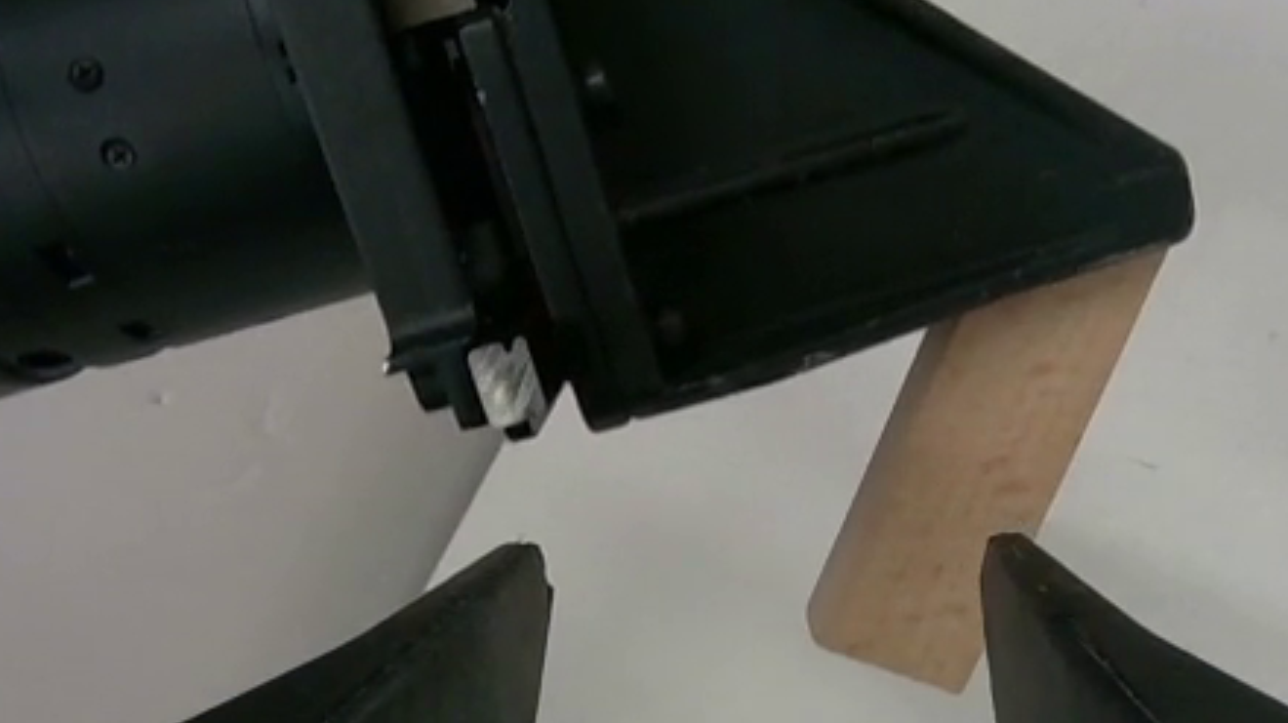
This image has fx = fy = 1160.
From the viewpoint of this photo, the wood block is 16 cm away.
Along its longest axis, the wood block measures 6 cm.
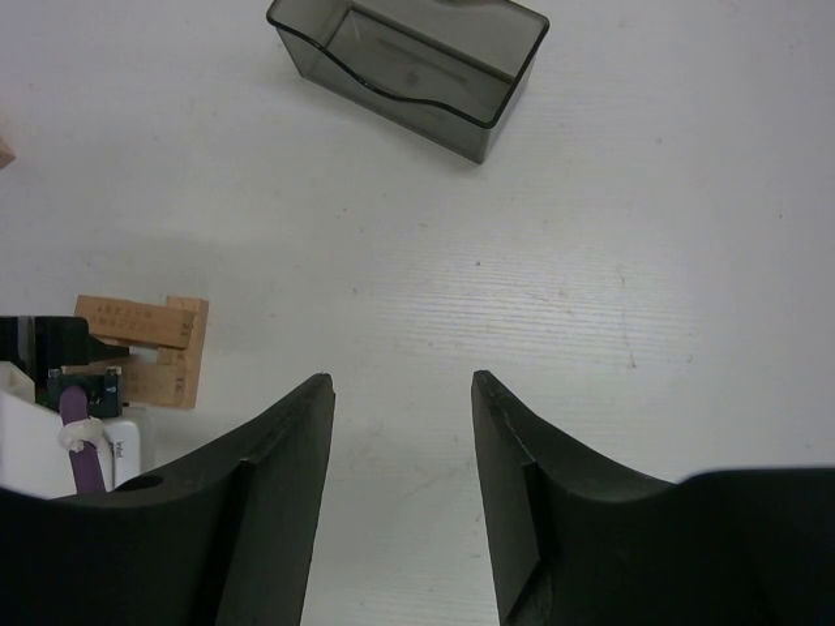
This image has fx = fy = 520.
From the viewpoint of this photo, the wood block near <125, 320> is 33 cm away.
